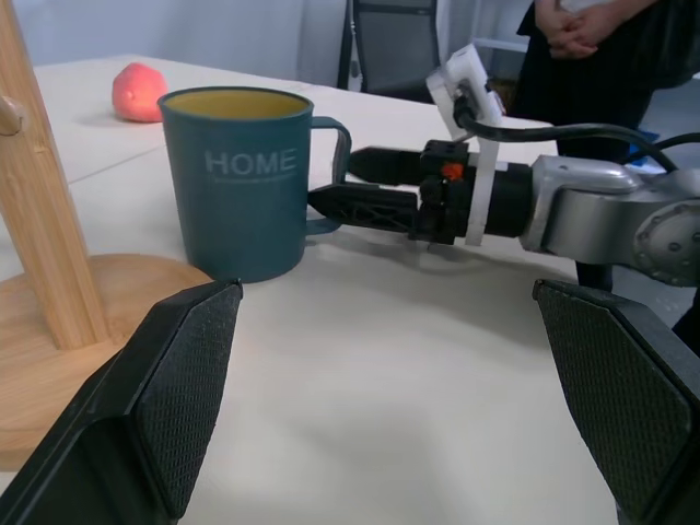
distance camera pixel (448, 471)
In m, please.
approx. 0.167 m
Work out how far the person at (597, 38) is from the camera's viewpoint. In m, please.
approx. 0.885 m
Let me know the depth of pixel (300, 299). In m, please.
approx. 0.253 m
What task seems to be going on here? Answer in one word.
Grasping
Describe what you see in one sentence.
Another robot arm's black gripper is at the handle of a dark teal mug reading "HOME" on a white table, with a wooden stand on the left, a reddish-pink object behind, and a person standing in the background.
